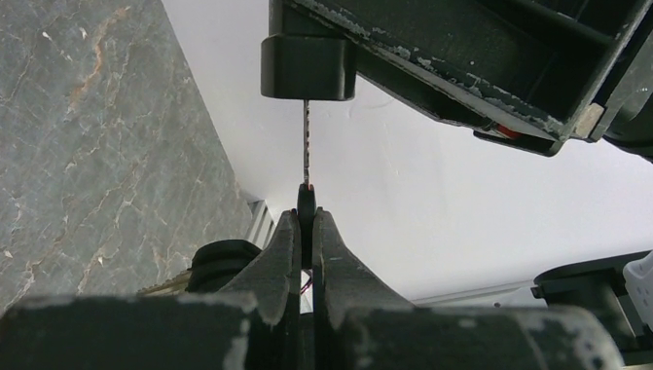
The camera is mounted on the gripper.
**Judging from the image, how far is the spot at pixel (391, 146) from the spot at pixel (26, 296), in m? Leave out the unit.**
0.507

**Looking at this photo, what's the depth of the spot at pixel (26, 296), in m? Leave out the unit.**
0.266

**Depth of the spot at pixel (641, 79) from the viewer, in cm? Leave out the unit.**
11.0

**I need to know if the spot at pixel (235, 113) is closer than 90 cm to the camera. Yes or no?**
yes

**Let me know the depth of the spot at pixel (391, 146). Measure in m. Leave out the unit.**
0.658

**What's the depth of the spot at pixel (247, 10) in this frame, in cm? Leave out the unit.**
56.6

